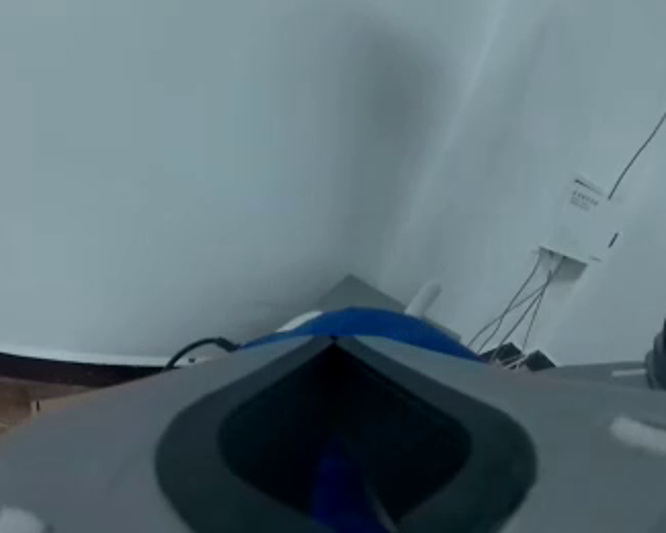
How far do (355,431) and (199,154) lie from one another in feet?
1.237

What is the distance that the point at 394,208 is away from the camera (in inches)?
22.36

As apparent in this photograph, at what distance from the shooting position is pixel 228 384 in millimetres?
81

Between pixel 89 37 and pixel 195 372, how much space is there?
388 mm

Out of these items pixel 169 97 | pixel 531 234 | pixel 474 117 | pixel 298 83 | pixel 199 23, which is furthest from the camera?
pixel 531 234

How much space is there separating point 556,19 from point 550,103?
16.3 centimetres

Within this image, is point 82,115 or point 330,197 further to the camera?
point 330,197

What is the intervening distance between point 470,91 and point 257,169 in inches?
16.02

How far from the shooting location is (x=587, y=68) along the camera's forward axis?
44.3 cm

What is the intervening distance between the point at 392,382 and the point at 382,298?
450 millimetres

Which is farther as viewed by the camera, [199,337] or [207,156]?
[199,337]

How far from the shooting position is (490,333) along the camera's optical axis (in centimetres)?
84.5

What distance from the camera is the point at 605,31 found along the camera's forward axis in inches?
15.56

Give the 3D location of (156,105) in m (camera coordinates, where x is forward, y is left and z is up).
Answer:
(0.309, 0.218, 0.184)

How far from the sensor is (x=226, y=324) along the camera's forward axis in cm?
58.0

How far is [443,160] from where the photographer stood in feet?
1.784

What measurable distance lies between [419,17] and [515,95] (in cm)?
23.2

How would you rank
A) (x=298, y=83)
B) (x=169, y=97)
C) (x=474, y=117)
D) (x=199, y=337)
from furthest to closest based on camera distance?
1. (x=199, y=337)
2. (x=474, y=117)
3. (x=298, y=83)
4. (x=169, y=97)

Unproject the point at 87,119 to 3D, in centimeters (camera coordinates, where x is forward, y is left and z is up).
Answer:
(28.4, 30.0, 15.7)

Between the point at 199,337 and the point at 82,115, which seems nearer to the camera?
the point at 82,115

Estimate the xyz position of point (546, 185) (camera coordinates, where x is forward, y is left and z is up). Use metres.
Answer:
(0.597, -0.479, 0.157)

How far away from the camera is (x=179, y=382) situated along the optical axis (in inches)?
3.10

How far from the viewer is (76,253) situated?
37.9 cm
